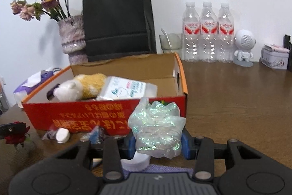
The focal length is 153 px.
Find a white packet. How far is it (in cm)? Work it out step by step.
Pixel: (125, 90)
Opposite edges: (102, 88), (157, 88)
Apparent span = 157 - 102 = 55 px
Real span: about 8.6 cm
Distance from the camera = focal length * real span / apparent span = 153 * 8.6 / 55 = 23.9 cm
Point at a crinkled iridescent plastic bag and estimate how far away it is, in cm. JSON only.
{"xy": [156, 127], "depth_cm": 12.9}
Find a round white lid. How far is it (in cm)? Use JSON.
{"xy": [136, 163], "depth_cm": 16.3}
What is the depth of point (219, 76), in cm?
41.8
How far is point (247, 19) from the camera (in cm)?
47.1
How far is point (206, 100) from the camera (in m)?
0.311
